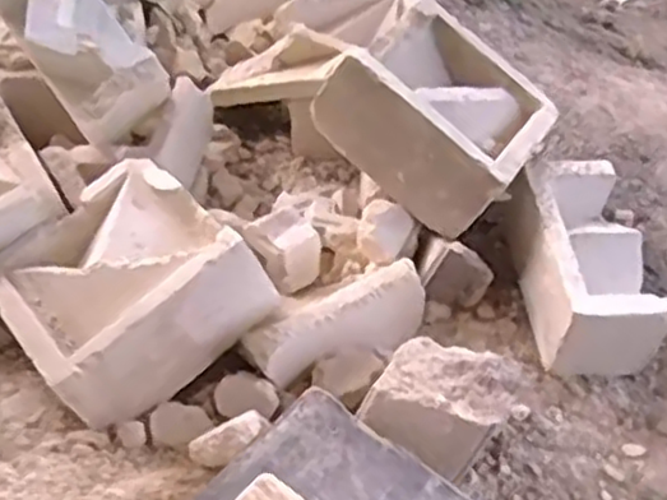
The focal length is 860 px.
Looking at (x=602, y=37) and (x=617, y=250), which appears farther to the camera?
(x=602, y=37)

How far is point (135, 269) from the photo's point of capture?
76.3cm

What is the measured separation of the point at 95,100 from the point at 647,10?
1167mm

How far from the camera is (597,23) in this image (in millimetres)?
1484

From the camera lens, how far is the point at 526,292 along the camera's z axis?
871 mm

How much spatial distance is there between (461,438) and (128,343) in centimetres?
28.2

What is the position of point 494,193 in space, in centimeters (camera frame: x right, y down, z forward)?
(15.4, -5.4, 82.4)

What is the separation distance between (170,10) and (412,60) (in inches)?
14.08

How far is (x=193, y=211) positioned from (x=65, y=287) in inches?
5.27

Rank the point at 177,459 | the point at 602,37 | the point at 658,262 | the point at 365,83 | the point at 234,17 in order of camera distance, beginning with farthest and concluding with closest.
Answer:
the point at 602,37 > the point at 234,17 > the point at 658,262 > the point at 365,83 > the point at 177,459

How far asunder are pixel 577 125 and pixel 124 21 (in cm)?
56.7

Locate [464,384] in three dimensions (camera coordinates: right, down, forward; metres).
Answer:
(0.108, 0.111, 0.708)

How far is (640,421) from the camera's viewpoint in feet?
2.603

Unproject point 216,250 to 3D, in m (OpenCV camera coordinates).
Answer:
(-0.100, 0.001, 0.737)

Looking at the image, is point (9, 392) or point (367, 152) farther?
point (367, 152)

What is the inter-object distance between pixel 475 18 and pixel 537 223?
453 millimetres

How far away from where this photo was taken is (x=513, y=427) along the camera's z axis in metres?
0.785

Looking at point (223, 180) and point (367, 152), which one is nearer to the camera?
point (367, 152)

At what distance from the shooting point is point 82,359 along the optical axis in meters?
0.702

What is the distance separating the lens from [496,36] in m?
1.161

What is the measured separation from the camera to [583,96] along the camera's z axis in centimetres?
108.2

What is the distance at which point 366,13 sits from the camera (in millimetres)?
1077

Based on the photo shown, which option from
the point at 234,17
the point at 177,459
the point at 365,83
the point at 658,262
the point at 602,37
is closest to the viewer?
the point at 177,459
